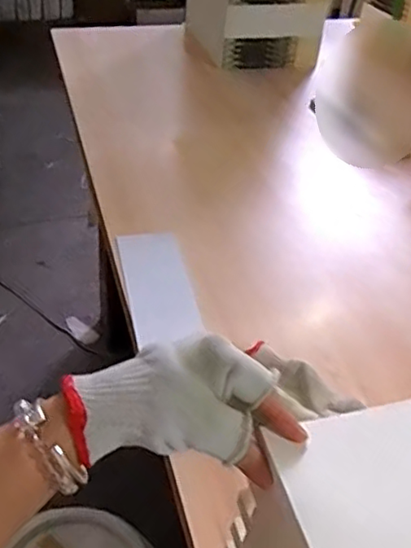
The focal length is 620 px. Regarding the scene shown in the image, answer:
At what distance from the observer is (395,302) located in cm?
95.5

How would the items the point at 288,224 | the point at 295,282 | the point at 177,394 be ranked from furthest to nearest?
the point at 288,224
the point at 295,282
the point at 177,394

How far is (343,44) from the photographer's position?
5.707ft

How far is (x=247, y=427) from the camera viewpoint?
36.9cm

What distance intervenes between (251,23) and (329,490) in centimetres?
138.2

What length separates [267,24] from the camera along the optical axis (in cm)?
153.0

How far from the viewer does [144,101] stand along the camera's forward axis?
5.604 feet

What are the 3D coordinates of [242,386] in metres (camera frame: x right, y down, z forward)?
(0.021, 0.067, 0.376)

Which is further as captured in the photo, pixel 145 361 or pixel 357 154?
pixel 357 154

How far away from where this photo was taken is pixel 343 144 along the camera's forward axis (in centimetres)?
192.2

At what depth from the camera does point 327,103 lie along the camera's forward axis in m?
1.844

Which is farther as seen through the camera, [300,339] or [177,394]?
[300,339]

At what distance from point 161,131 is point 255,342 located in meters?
1.013

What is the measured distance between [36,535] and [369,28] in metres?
1.514

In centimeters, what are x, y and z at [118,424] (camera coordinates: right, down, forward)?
(-5.1, 8.7, 36.1)

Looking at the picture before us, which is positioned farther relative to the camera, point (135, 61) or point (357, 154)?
point (357, 154)

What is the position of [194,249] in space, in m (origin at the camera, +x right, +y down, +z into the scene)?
(-0.019, -0.040, 0.996)

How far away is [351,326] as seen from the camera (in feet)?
2.972

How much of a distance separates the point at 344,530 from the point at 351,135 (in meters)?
1.689

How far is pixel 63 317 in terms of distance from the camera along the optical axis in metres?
1.981

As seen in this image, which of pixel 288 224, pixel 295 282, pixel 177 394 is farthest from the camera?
pixel 288 224

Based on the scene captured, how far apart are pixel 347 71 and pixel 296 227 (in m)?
0.894

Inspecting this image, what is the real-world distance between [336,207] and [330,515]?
87.6cm
